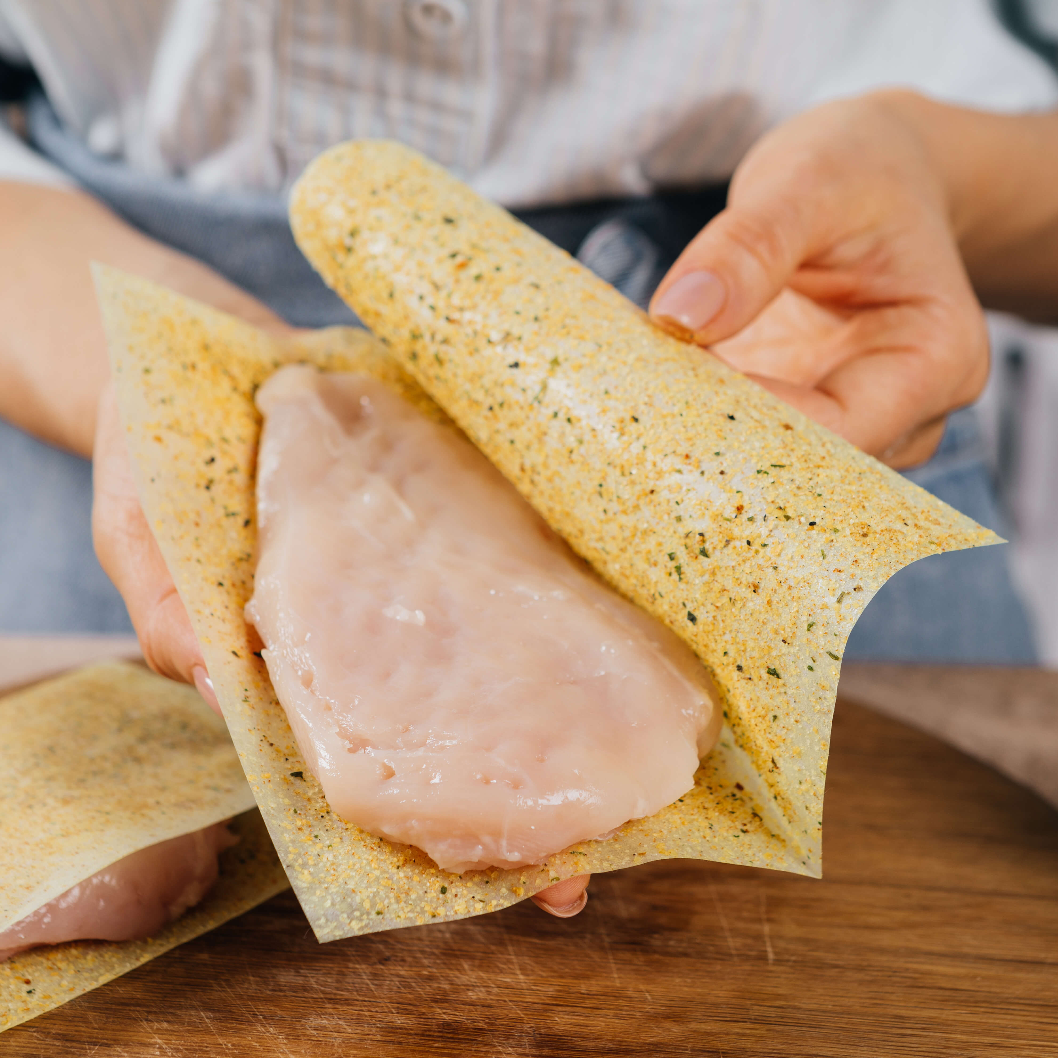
From the lens, the raw chicken breast located at x=453, y=641 is about 50.2 cm away.
The camera sees the herb-flecked breading sheet located at x=576, y=457 at a depth of 51.6 cm.
From where the picture was taken, point x=743, y=441 is about 49.6 cm away.
Of the blue denim apron and point x=568, y=470, the camera is farther from the blue denim apron.
The direct distance between the herb-flecked breading sheet located at x=576, y=457 and the raw chicken breast located at x=453, y=641 works out to 6.1 cm.
The distance between the lens and point x=544, y=978 is 48.8 cm.
